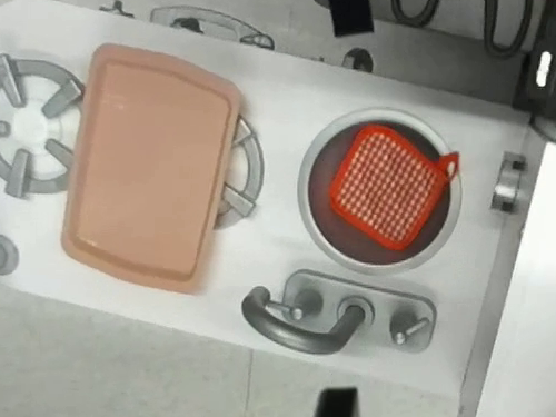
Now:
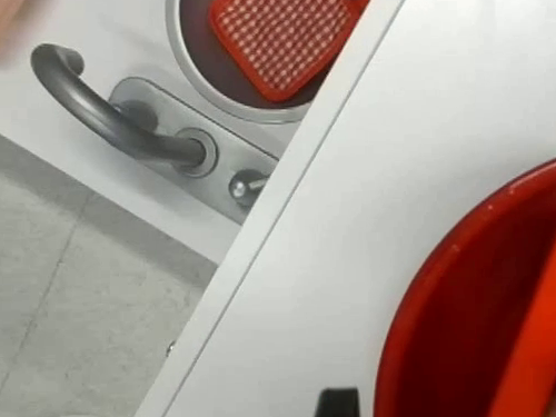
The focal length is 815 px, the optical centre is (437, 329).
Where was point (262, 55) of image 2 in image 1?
[378, 218]
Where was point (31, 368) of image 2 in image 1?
out of view
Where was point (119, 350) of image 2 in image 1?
out of view
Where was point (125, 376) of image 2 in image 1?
out of view
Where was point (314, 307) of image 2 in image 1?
out of view
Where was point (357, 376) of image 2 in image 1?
out of view
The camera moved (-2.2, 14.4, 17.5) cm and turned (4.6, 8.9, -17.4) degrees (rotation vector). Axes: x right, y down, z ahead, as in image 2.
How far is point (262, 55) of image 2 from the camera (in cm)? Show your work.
Same point in image 1: (378, 218)
Lens distortion: small
Corrected for the turn = (378, 218) rotated by (-4.6, -8.9, 17.4) degrees = (278, 250)
Disparity in y = 250 - 55 = 195 px
Pixels from centre = 250 - 329 = -79 px
Depth = (focal length * move down - pixels from centre * move ahead) / disparity = (815 * 14.4 - (-79) * 17.5) / 195 = (11736 - (-1382.5)) / 195 = 13118.5 / 195 = 67.3 cm
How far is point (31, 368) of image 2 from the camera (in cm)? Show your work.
Same point in image 1: out of view, so can't triangulate
Depth ≈ 117.7 cm
